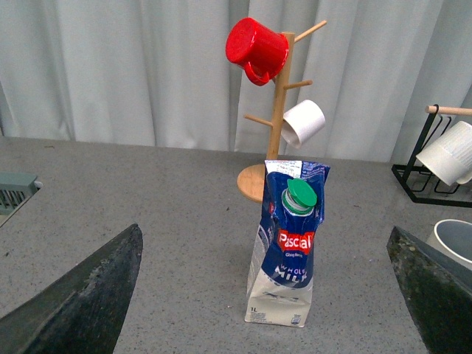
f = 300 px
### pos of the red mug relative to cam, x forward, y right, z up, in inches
16.1, 1.1, 7.3

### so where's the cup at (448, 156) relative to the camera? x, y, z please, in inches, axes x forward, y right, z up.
20.8, 15.1, 1.8

